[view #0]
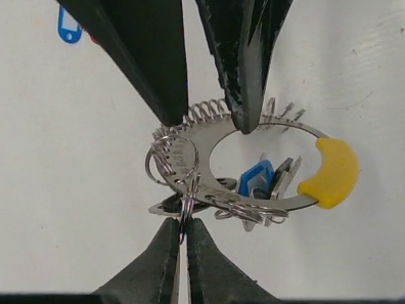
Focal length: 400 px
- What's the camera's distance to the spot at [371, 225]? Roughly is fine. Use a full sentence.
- In this image, the depth of the spot at [371, 225] is roughly 288 millimeters.
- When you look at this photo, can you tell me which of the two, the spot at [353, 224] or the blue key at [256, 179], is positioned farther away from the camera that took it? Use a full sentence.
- Checking the spot at [353, 224] against the blue key at [256, 179], the farther from the camera turns out to be the spot at [353, 224].
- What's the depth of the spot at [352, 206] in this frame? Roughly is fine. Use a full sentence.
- The camera's distance to the spot at [352, 206] comes out to 290 millimeters.
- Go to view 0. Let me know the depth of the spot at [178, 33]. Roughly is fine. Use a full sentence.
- The camera is separated from the spot at [178, 33] by 140 millimeters.
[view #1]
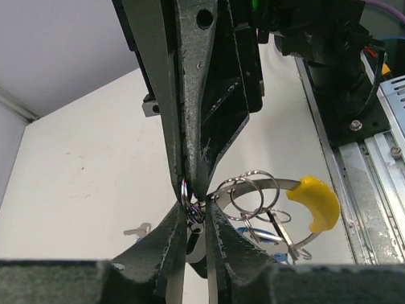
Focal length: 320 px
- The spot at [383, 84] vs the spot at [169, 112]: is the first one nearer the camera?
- No.
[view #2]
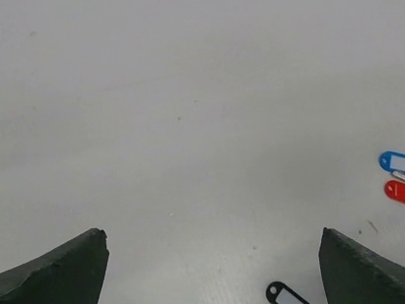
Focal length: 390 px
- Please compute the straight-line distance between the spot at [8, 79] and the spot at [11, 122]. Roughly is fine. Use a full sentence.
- The distance from the spot at [8, 79] to the spot at [11, 122] is 45 millimeters.
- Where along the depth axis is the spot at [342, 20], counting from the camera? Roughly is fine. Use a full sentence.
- From the viewpoint of this photo, the spot at [342, 20] is 477 millimeters away.
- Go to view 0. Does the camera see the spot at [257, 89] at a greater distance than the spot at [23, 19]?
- No.
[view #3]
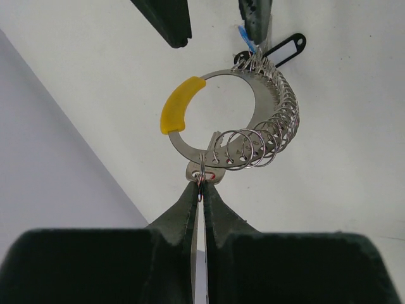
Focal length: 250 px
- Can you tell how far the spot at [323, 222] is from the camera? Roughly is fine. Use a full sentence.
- From the look of it, the spot at [323, 222] is 412 millimeters from the camera.
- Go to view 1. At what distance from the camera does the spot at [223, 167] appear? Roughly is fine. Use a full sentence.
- The spot at [223, 167] has a depth from the camera of 464 millimeters.
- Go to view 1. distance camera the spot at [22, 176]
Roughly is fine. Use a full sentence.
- The distance from the camera to the spot at [22, 176] is 732 millimeters.
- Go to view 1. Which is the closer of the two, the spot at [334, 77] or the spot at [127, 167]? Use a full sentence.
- In the depth comparison of the spot at [334, 77] and the spot at [127, 167], the closer one is the spot at [334, 77].
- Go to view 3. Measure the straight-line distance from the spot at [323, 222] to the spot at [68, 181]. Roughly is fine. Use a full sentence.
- The Euclidean distance from the spot at [323, 222] to the spot at [68, 181] measures 590 millimeters.
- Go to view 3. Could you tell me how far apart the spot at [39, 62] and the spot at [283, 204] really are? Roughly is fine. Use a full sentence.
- The vector from the spot at [39, 62] to the spot at [283, 204] has a length of 563 millimeters.
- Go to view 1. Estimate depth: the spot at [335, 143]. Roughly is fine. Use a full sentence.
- The camera is separated from the spot at [335, 143] by 398 millimeters.
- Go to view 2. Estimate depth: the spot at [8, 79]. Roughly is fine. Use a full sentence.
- The spot at [8, 79] appears at a camera distance of 372 millimeters.
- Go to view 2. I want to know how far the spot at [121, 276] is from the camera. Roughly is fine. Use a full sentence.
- The z-distance from the camera to the spot at [121, 276] is 318 millimeters.
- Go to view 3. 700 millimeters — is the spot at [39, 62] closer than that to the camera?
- Yes.
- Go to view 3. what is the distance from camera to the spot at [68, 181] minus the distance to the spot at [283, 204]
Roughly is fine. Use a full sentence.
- The distance from the camera to the spot at [68, 181] exceeds that to the spot at [283, 204] by 200 millimeters.
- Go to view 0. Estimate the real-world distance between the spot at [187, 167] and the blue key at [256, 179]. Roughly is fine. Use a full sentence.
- Going straight from the spot at [187, 167] to the blue key at [256, 179] covers 31 millimeters.
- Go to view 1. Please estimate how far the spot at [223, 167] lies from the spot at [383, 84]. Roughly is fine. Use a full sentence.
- The spot at [223, 167] and the spot at [383, 84] sit about 236 millimeters from each other.
